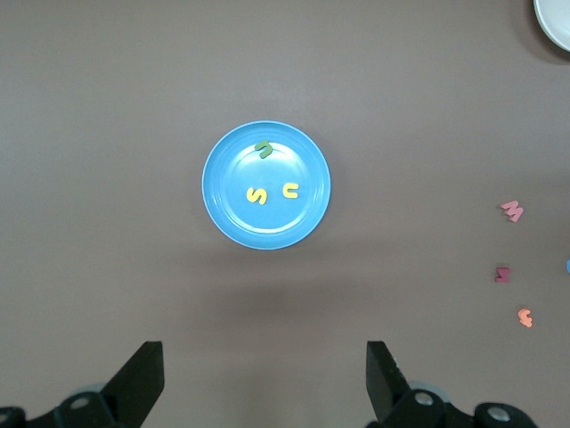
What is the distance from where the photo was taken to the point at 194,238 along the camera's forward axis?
1.853 feet

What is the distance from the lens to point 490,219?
1.851ft

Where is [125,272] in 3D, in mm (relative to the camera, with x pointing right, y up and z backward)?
(-271, -90, -572)

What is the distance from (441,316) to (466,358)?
91 mm

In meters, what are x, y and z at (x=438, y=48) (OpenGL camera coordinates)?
(0.233, 0.261, -0.527)

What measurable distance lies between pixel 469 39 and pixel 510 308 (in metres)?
0.446

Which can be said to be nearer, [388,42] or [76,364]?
[388,42]

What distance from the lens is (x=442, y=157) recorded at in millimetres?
550

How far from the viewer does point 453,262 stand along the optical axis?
0.574m

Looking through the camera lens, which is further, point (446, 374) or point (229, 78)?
point (446, 374)

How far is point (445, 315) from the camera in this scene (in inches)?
23.07

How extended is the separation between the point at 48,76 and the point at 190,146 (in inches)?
9.49

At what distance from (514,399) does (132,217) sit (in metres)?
0.732

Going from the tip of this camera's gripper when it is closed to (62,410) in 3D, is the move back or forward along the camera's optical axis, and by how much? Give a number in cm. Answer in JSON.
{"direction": "back", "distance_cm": 6.4}

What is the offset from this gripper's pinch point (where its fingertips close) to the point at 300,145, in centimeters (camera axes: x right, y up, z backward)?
(3.0, 17.3, -36.8)

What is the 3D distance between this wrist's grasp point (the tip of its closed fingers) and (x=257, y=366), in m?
0.476

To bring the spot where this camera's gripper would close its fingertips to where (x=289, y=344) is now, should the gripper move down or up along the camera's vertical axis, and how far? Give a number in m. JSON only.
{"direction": "down", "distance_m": 0.155}

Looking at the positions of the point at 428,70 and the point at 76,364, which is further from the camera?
the point at 76,364

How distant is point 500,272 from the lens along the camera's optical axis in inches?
22.54

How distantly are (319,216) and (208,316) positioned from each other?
25.4 cm

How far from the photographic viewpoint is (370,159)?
549 millimetres

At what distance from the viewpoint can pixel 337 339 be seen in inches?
23.22

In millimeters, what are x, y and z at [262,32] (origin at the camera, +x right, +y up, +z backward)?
(-39, 282, -523)

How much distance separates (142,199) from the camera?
555 millimetres

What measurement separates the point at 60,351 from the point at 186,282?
0.842ft
